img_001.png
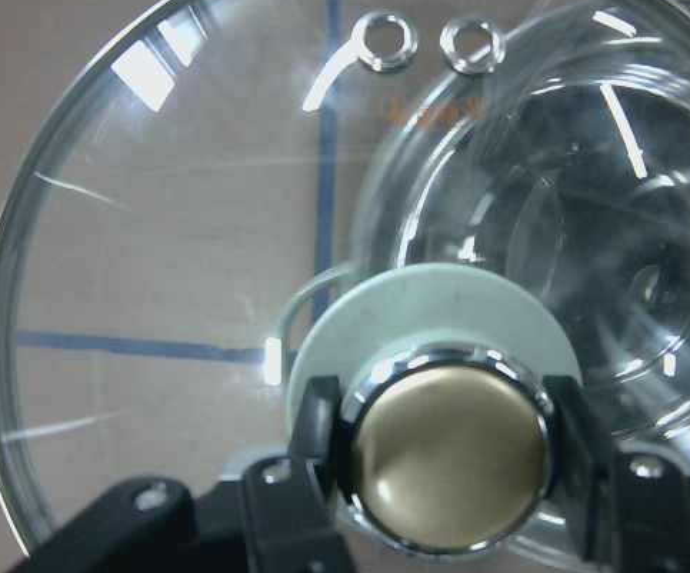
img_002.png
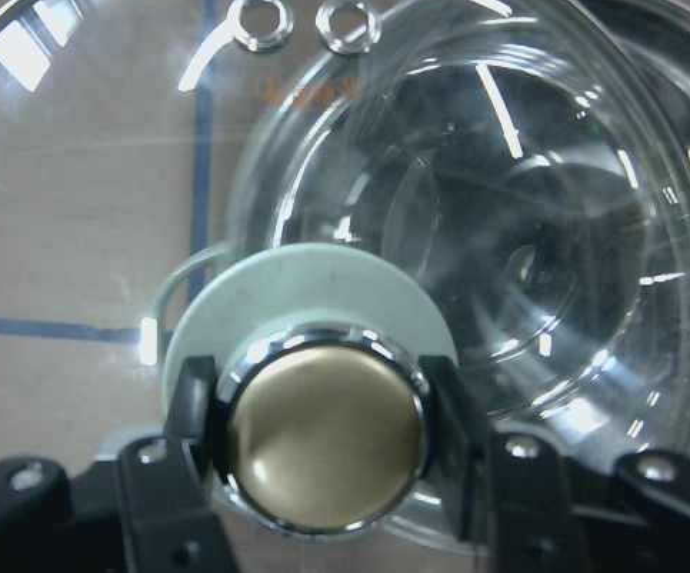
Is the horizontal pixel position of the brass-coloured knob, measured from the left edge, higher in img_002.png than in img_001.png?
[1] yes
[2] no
2
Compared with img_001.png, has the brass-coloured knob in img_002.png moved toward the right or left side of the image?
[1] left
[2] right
1
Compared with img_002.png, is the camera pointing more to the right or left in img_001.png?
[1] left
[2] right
1
